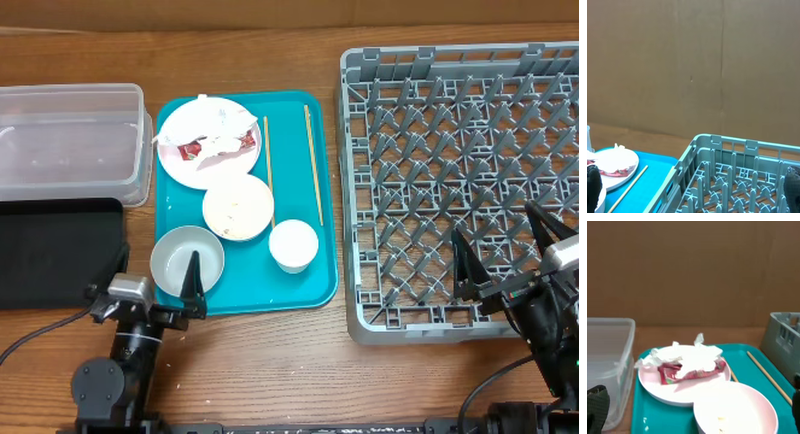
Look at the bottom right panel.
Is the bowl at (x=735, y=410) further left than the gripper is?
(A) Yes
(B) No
B

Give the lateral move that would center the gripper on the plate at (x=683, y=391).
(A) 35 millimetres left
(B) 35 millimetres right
A

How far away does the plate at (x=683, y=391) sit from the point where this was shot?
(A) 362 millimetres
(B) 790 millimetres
A

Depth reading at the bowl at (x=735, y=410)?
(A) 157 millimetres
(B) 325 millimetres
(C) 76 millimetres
B

